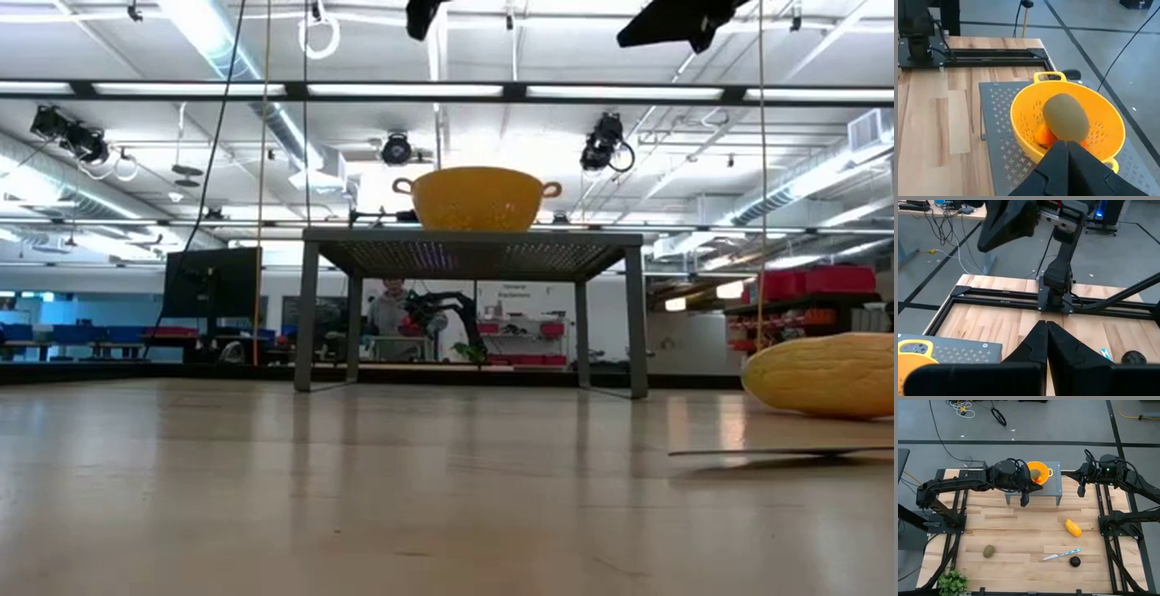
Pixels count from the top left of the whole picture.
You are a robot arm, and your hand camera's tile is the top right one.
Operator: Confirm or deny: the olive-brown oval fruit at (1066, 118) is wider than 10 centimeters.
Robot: nope
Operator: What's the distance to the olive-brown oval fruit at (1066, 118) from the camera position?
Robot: About 31.2 centimeters from the camera.
